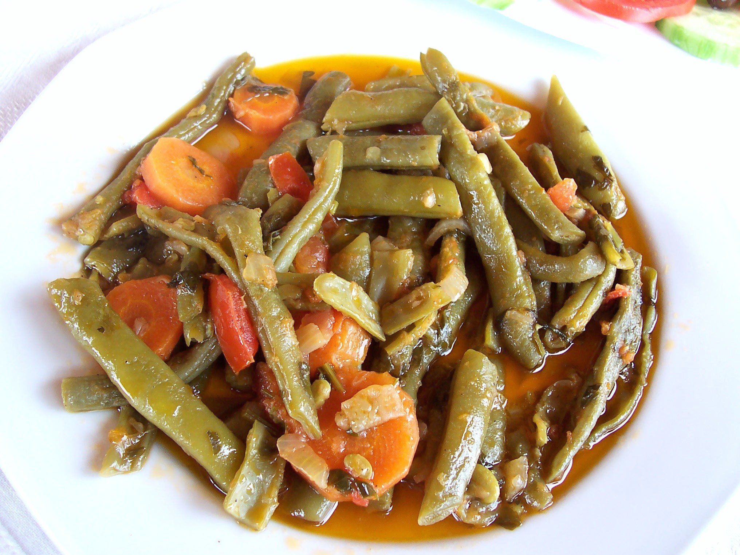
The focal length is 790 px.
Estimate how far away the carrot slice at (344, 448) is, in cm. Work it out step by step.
Endpoints: (265, 409), (415, 409)
Real span ≈ 3.9 cm
Apparent span = 415 − 265 = 150 px
Depth = focal length × real span / apparent span = 790 × 3.9 / 150 = 20.5 cm
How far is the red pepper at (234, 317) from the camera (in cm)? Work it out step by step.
Endpoints: (207, 273), (238, 373)
Real span ≈ 2.9 cm
Apparent span = √((238 − 207)² + (373 − 273)²) = 105 px
Depth = focal length × real span / apparent span = 790 × 2.9 / 105 = 21.8 cm
